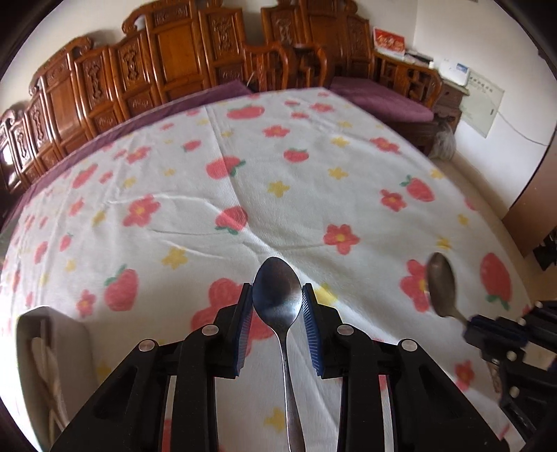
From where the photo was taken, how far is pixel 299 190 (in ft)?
0.791

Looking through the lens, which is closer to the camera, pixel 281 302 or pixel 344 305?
pixel 281 302

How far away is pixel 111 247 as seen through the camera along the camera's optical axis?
0.664 feet

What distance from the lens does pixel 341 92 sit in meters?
0.679

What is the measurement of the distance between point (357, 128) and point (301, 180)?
0.196 meters

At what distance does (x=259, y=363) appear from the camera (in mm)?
140

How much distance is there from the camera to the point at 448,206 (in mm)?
227

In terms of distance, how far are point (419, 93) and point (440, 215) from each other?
1.063 meters

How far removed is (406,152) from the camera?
296mm

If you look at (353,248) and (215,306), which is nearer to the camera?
(215,306)

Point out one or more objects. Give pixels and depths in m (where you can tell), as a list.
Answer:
- tablecloth (244, 167): 0.269 m
- white utensil tray (53, 365)
- long steel spoon (279, 301): 0.115 m

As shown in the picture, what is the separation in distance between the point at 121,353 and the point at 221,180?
227 mm

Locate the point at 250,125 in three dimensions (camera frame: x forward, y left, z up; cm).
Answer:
(34.2, 4.9, 19.7)

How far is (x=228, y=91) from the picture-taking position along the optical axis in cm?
76.6

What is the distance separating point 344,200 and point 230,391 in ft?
0.716

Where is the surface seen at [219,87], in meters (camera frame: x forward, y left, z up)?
(0.825, 0.285, 0.726)

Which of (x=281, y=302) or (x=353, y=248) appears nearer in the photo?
(x=281, y=302)

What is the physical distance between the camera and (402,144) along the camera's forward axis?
0.313 meters
